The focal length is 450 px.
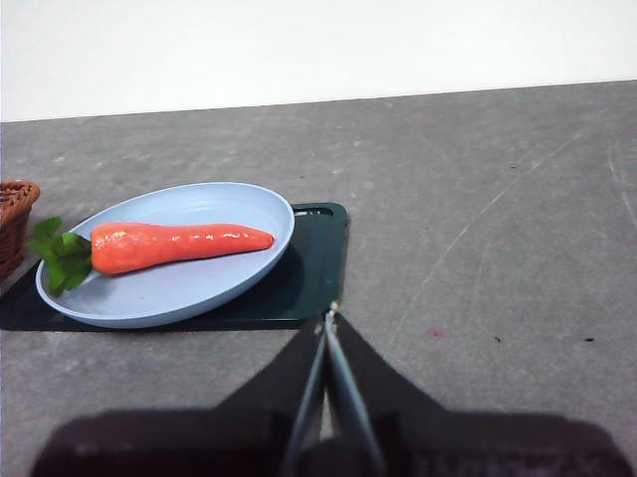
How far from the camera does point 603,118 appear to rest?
540 millimetres

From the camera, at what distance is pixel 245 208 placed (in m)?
0.41

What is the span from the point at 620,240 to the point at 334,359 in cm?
32.4

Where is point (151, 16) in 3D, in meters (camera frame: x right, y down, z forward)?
(-0.262, -0.332, 0.677)

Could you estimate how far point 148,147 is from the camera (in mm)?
620

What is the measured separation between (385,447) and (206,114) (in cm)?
72.2

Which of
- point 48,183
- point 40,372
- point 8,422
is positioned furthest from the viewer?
point 48,183

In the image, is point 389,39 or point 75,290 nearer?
point 75,290

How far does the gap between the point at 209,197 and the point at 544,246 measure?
29.3 centimetres

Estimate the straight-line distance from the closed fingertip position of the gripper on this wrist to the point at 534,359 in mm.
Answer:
185

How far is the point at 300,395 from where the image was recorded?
8.3cm

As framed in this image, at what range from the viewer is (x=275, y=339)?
0.29m

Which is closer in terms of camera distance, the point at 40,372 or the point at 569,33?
the point at 40,372

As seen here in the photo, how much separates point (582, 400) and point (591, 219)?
0.19m

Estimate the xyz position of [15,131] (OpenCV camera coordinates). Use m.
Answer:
(-0.514, -0.175, 0.743)

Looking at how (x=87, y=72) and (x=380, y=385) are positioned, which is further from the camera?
(x=87, y=72)

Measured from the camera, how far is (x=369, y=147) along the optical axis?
0.54m

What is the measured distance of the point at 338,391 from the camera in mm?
103

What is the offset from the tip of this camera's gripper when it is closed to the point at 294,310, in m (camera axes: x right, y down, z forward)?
(-0.023, 0.020, 0.181)

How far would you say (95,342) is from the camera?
30.6cm

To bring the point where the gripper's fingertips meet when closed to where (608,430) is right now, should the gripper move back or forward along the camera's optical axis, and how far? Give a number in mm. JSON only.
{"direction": "forward", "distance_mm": 95}

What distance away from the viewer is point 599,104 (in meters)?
0.58

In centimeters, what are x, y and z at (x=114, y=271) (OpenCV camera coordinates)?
(-16.0, 2.6, 34.1)

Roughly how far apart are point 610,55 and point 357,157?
0.42m

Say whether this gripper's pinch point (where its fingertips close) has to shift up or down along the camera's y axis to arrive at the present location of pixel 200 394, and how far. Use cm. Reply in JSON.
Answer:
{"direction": "down", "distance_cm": 6.2}

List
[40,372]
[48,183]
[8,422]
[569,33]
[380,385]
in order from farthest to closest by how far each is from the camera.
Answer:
[569,33] > [48,183] > [40,372] > [8,422] > [380,385]

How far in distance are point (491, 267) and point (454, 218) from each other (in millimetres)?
74
